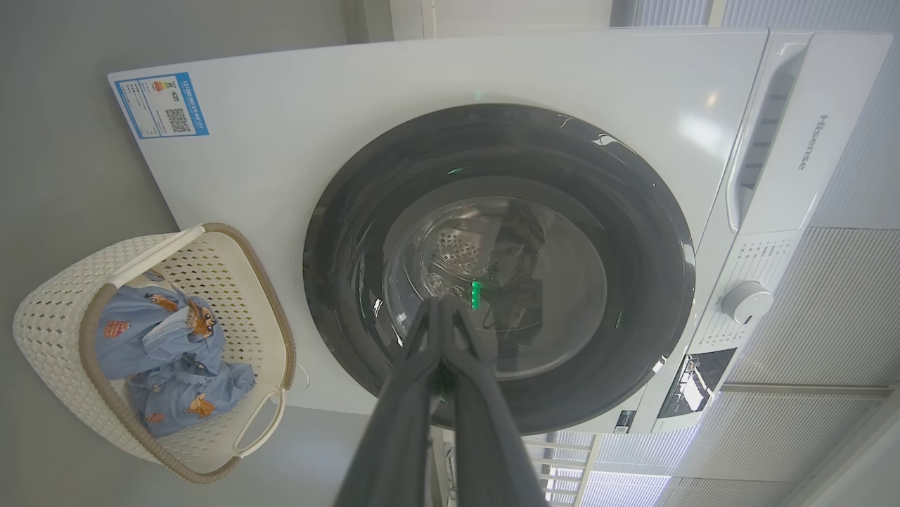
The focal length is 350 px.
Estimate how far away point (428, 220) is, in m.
0.418
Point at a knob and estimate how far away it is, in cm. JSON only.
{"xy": [747, 301], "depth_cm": 39.4}
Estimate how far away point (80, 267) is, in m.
0.322
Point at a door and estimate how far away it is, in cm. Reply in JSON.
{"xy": [351, 281], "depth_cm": 42.1}
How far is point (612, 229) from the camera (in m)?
0.375
